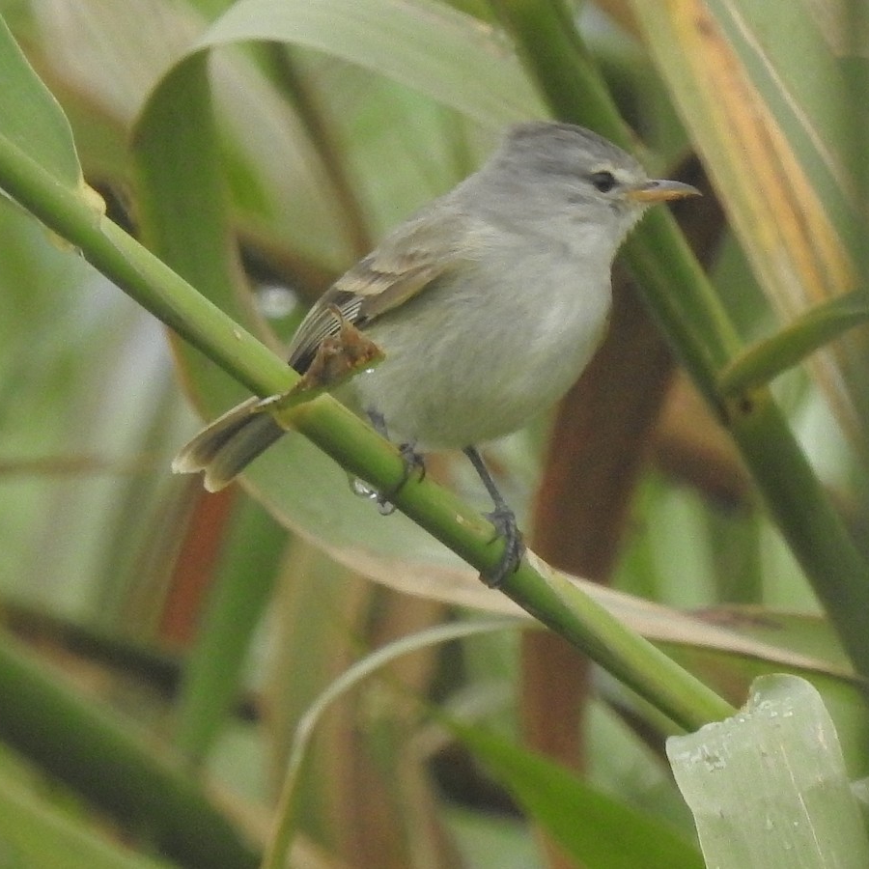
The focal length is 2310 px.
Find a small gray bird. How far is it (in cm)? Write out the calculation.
Pixel: (470, 307)
Endpoints: (210, 488), (636, 163)
Apparent size = √((636 - 210)² + (488 - 163)²) = 536 px
Real size ≈ 10.0 cm
Distance from the camera = focal length × real size / apparent size = 2310 × 10.0 / 536 = 43.1 cm
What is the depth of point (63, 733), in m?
0.375
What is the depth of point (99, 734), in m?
0.380
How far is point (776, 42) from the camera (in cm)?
34.3
